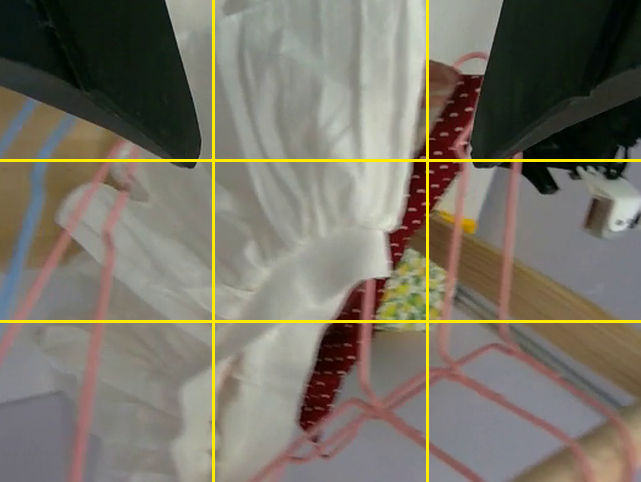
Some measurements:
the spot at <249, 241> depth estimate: 32.0 cm
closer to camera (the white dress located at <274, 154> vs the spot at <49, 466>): The white dress located at <274, 154>
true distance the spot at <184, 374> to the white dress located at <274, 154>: 16.3 cm
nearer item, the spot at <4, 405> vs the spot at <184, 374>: The spot at <184, 374>
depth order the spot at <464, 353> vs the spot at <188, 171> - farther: The spot at <464, 353>
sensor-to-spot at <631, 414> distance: 30.6 cm
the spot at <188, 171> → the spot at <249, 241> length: 6.4 cm
